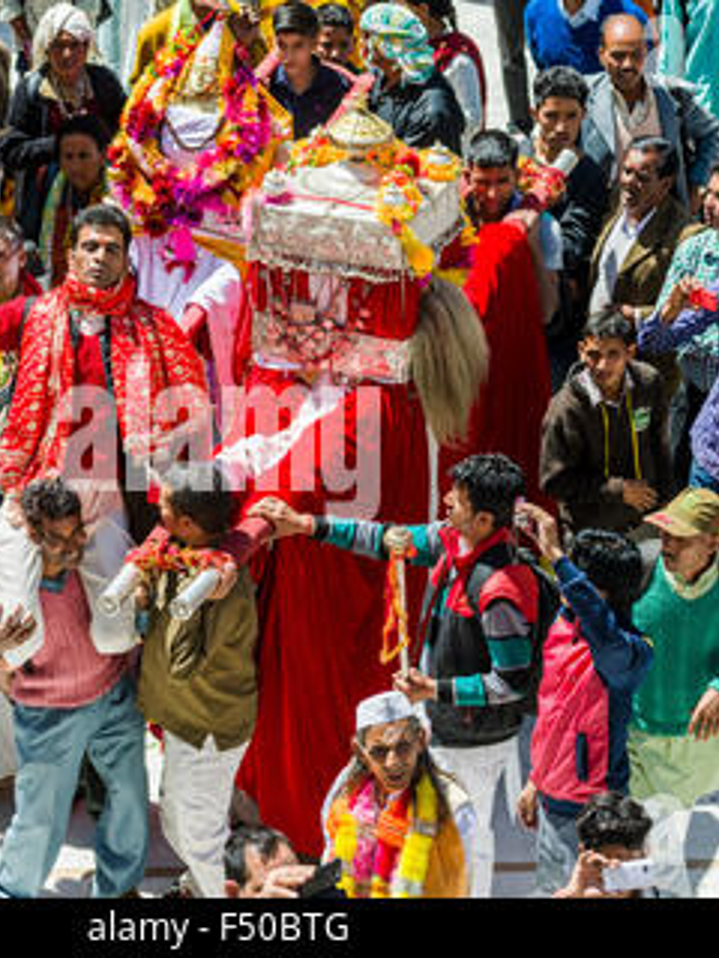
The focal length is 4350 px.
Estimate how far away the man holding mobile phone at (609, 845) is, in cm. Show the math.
Opposite edges: (606, 793), (606, 897)
Real size across the view ≈ 24.9 cm
Size in the image = 897 − 793 = 104 px
Distance from the camera = focal length × real size / size in the image = 4350 × 24.9 / 104 = 1041.5 cm
